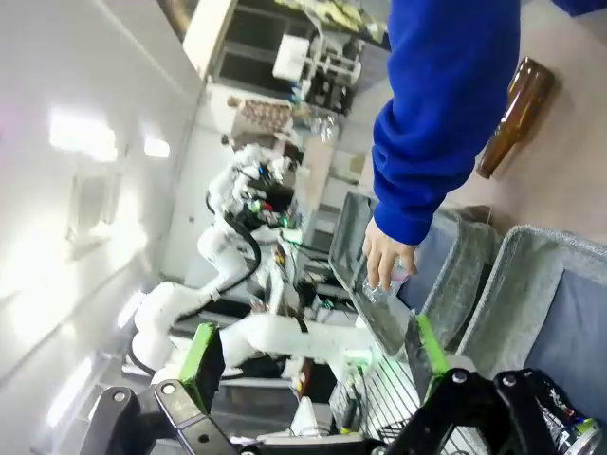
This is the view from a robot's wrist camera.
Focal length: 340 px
**Question:** Where along the depth axis is pixel <101, 288>, counting from the camera?
A) 8.97m
B) 3.20m
C) 5.36m
D) 1.91m
**Answer:** B

**Question:** Estimate depth: pixel <71, 177>.
A) 4.45m
B) 1.24m
C) 2.35m
**Answer:** C

**Question:** Compare pixel <388, 45> with pixel <97, 124>: which one is closer to the camera?
A) pixel <97, 124>
B) pixel <388, 45>
**Answer:** B

**Question:** What's the depth to pixel <563, 54>?
A) 0.64m
B) 0.33m
**Answer:** B

